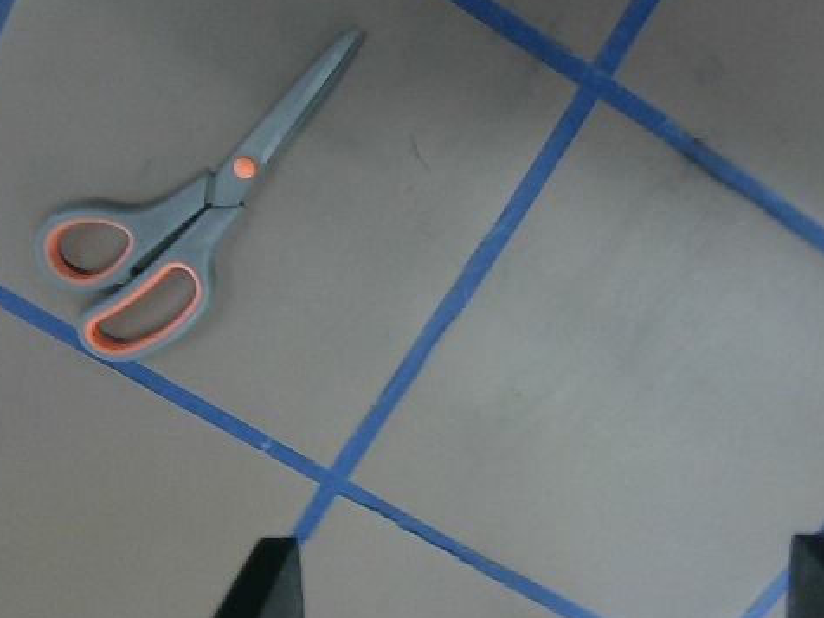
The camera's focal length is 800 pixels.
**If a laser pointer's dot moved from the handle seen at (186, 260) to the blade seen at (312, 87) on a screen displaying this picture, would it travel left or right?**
Right.

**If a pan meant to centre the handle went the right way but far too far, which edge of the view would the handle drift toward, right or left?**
Right.

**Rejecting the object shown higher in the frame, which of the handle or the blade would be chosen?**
The handle.

